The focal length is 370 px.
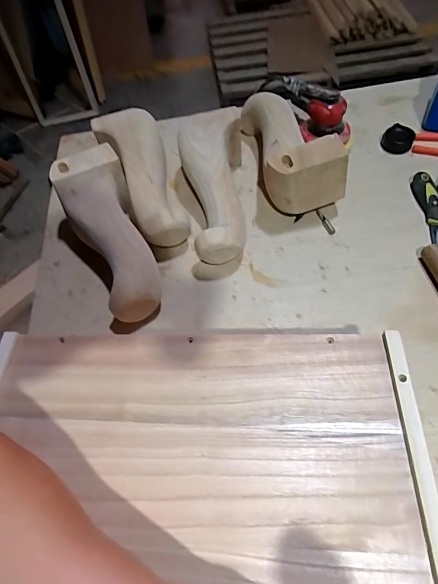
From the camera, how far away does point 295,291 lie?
23.13 inches

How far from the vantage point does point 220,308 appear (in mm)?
590

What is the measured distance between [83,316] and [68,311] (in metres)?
0.031

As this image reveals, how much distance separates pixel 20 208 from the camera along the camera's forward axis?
2097 millimetres

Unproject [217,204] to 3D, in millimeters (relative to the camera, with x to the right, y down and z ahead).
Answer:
(-3, -144, 604)

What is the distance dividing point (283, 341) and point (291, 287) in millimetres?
186

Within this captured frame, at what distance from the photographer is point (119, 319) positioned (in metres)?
0.554

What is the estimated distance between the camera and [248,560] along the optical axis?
320 mm

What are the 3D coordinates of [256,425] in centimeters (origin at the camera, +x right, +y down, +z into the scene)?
(3.9, 13.7, 37.8)

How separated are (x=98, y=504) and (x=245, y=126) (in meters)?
0.755

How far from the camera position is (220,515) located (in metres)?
0.340

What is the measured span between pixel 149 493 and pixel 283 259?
0.413 meters

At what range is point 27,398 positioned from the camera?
0.421m

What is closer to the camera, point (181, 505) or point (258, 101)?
point (181, 505)

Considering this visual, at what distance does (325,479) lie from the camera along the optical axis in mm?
347

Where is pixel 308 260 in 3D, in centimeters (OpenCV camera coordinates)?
(15.0, -5.2, 61.7)

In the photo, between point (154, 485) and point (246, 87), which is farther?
point (246, 87)

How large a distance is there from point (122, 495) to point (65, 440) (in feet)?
0.284

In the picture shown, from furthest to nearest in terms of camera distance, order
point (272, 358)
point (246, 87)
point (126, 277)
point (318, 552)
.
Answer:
point (246, 87)
point (126, 277)
point (272, 358)
point (318, 552)

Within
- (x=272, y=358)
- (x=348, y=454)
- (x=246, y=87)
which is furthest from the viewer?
(x=246, y=87)

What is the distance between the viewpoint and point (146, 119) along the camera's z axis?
0.726 meters

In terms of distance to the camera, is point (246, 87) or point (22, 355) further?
point (246, 87)

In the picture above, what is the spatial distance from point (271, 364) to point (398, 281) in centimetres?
30.4
